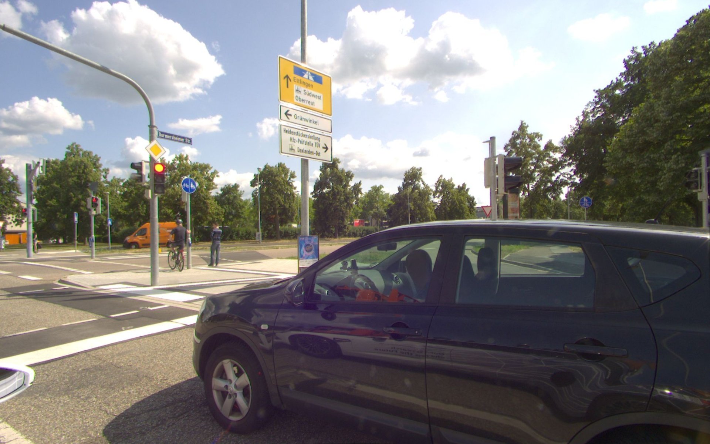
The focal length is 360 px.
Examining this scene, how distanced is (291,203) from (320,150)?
36382mm

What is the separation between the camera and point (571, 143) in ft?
115

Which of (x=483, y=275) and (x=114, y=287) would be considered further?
(x=114, y=287)

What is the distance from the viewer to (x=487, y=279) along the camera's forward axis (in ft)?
9.31

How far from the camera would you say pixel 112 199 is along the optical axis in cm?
5099

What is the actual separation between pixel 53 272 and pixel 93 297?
6.55m

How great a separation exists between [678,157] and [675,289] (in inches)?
704

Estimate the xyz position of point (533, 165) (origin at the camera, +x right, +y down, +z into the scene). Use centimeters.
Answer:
(1709, -582, 3481)

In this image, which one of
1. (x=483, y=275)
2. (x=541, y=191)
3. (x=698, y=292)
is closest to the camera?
(x=698, y=292)

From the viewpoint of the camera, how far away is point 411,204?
6403 cm

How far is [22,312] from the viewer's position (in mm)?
6696

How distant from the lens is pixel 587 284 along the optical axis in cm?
290

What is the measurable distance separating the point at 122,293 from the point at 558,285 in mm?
9335

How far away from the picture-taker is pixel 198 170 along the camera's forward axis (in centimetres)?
4212

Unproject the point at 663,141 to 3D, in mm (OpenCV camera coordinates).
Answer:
(15209, -4141, 17921)

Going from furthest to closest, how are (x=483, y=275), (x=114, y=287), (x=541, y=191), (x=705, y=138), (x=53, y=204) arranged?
(x=53, y=204)
(x=541, y=191)
(x=705, y=138)
(x=114, y=287)
(x=483, y=275)

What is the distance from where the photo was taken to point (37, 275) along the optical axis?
11814mm

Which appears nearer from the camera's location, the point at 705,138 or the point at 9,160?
the point at 705,138

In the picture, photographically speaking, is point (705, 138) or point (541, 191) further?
point (541, 191)

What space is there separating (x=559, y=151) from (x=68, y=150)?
59.3m

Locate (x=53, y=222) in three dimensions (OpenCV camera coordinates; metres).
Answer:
(-44.53, -0.86, 53.58)

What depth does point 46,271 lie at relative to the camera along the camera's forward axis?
13.3 meters

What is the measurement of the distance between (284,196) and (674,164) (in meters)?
37.7
